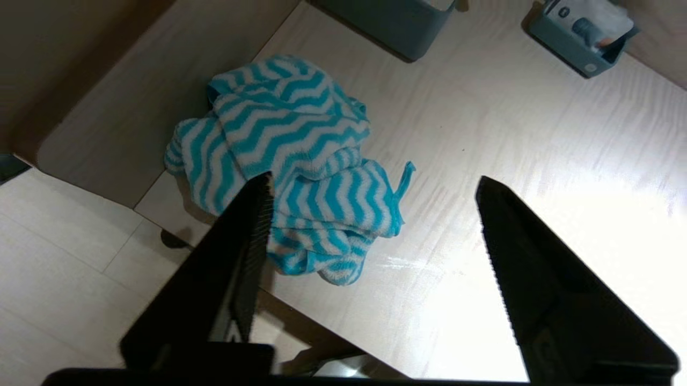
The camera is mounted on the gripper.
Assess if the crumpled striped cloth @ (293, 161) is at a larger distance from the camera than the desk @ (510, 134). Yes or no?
No
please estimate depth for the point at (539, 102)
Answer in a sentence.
The image puts the point at (539, 102) at a depth of 454mm.
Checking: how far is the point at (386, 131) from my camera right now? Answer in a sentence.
In this image, the depth of the point at (386, 131) is roughly 405mm.
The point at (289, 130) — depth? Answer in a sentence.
In this image, the depth of the point at (289, 130) is roughly 267mm.
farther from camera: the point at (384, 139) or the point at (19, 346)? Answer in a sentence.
Of the point at (384, 139) and the point at (19, 346), the one farther from the camera is the point at (19, 346).
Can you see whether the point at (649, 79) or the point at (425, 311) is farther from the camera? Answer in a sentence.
Between the point at (649, 79) and the point at (425, 311), the object deeper in the scene is the point at (649, 79).
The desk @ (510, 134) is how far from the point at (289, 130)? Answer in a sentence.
The point at (289, 130) and the desk @ (510, 134) sit about 305mm from each other.
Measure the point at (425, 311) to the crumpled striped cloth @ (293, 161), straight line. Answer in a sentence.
The point at (425, 311) and the crumpled striped cloth @ (293, 161) sit about 220mm from each other.
